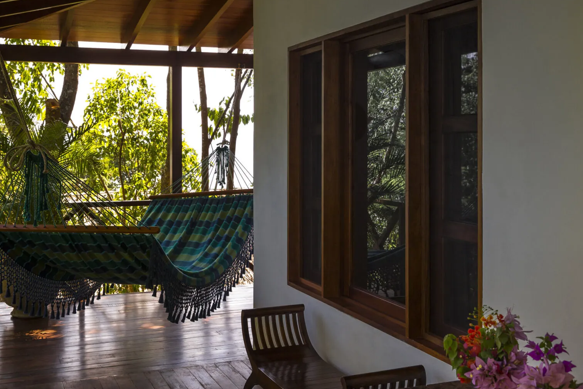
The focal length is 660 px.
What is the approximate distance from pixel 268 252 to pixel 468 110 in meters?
1.85

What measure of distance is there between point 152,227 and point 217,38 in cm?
270

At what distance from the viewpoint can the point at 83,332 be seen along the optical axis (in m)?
4.36

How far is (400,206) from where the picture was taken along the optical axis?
2.68m

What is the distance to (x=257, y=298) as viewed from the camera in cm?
402

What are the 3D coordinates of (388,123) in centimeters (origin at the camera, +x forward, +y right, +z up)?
(275, 40, 29)

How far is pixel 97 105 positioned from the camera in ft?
27.7

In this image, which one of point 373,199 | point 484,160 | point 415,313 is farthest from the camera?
point 373,199

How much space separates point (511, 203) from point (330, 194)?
4.06 ft

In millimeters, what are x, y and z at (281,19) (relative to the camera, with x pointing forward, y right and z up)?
(3556, -54, 952)

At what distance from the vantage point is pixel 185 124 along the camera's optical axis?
10.5 metres

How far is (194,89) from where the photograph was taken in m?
10.6

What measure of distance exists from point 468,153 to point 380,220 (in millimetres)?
683

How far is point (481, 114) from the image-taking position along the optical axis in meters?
2.06

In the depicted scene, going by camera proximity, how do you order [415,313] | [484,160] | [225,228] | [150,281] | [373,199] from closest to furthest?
[484,160]
[415,313]
[373,199]
[150,281]
[225,228]

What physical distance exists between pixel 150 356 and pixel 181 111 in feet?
7.91

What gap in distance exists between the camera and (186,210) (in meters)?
4.26

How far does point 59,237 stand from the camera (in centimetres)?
335

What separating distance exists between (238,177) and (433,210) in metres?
2.81

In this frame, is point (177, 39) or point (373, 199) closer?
point (373, 199)

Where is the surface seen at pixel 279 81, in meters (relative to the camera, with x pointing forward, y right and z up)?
(3.57, -0.06, 0.61)

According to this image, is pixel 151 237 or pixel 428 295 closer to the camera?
pixel 428 295

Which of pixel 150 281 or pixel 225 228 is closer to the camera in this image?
pixel 150 281
